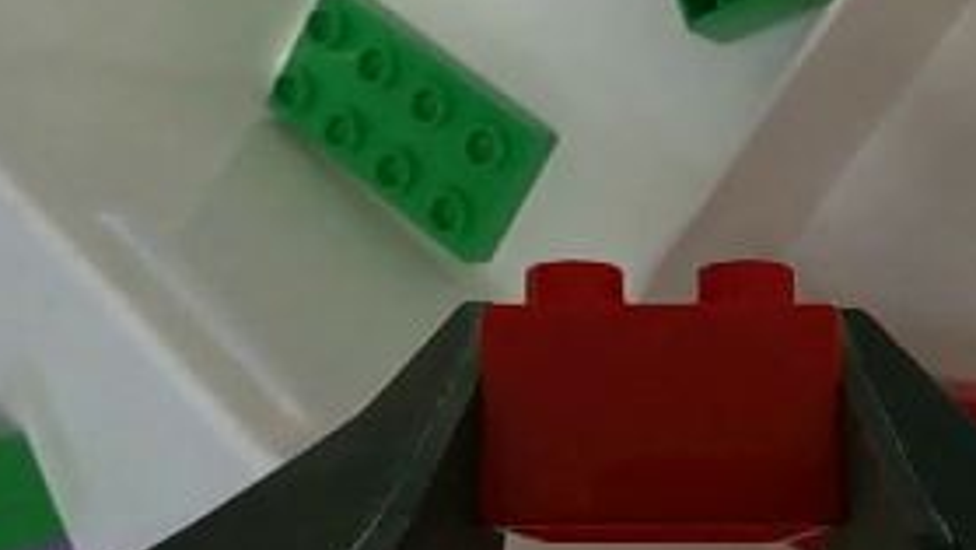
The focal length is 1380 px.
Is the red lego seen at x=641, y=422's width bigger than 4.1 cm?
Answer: nope
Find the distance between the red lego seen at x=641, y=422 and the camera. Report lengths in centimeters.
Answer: 11.8
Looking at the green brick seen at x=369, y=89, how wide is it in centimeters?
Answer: 3.3
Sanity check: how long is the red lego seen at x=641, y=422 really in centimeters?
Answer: 3.1
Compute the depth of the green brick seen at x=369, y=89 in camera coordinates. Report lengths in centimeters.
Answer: 29.0
